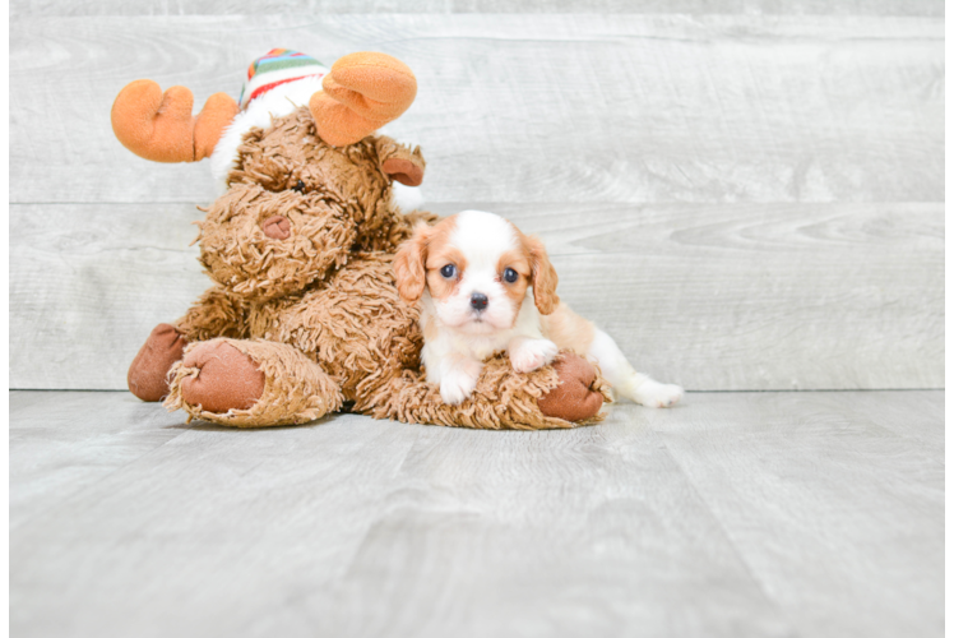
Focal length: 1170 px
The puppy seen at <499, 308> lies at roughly 92.3 centimeters from the camera.
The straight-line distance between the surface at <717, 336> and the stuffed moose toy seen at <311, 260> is 44.3 centimeters.
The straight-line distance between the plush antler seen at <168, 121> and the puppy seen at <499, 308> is 33.6 centimeters.
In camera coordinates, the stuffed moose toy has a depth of 99.6 centimeters.
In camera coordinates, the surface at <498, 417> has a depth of 95.0 centimeters.
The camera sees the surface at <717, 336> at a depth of 120.2 centimeters.
